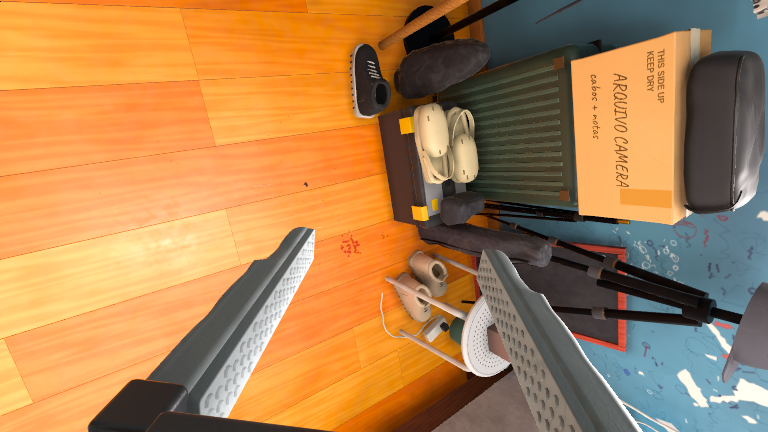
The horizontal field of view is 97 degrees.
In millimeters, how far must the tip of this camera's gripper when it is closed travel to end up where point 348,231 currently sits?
1112

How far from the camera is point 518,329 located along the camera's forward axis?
112 millimetres

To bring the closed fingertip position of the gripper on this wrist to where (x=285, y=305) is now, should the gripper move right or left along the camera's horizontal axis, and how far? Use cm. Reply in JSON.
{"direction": "left", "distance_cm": 4.3}

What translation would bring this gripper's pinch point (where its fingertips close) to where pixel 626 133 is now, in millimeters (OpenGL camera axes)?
(564, 213, -633)

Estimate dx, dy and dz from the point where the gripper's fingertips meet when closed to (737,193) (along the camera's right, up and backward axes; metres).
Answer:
(0.728, 0.065, -0.540)

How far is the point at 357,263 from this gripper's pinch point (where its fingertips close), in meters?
1.15

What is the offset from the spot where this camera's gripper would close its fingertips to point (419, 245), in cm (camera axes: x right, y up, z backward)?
(14.5, -10.7, -128.4)

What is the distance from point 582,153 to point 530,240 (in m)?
0.28

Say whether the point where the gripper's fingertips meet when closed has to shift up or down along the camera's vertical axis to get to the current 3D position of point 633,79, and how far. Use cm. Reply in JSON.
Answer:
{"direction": "up", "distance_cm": 32.3}

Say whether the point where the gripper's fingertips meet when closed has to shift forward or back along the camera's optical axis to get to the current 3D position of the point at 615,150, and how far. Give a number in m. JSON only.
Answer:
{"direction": "forward", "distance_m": 0.663}

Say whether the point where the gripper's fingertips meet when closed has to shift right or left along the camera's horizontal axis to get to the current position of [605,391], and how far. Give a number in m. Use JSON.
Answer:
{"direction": "right", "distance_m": 0.049}

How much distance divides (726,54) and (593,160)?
304 millimetres

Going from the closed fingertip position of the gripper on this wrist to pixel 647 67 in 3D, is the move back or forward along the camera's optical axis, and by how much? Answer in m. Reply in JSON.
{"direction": "forward", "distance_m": 0.566}

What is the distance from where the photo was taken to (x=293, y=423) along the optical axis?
4.069ft

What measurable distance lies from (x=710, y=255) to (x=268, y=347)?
1.38m

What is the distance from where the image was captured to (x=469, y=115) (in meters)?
1.14

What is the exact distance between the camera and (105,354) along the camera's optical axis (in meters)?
0.93

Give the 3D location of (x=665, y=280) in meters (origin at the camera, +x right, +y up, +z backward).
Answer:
(0.780, -0.179, -0.943)

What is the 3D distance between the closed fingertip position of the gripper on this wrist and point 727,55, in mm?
896

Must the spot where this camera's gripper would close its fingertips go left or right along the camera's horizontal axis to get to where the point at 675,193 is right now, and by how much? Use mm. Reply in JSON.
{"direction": "right", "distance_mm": 647}
